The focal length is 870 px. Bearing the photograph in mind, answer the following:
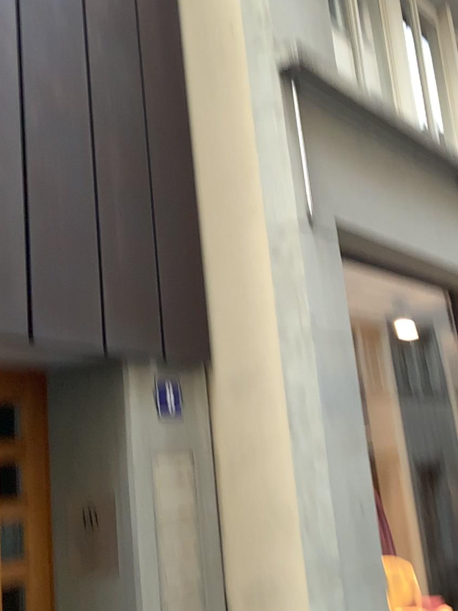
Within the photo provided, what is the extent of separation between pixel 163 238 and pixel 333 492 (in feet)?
4.46

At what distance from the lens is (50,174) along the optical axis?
3.29 m

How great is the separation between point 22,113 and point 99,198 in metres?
0.51

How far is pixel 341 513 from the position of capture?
3821 mm

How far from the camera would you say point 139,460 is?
11.8 ft

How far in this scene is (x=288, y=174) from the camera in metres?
4.16

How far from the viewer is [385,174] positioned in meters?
4.84

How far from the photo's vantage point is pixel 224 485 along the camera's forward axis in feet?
13.4

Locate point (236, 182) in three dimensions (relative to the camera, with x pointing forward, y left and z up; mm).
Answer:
(4240, -37, 608)

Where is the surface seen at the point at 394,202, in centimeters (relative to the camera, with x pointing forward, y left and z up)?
(485, -93, 58)

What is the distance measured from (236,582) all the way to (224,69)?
96.9 inches

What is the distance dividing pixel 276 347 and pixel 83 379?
89cm

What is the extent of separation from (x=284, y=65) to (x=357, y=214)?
0.87 m

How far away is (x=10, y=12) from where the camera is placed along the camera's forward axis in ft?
10.6

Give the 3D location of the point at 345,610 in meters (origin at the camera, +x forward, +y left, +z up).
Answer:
(3.70, -0.49, -1.26)

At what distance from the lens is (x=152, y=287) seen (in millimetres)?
3815

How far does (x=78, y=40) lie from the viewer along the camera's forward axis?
3615 millimetres

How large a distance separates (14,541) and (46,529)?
15cm
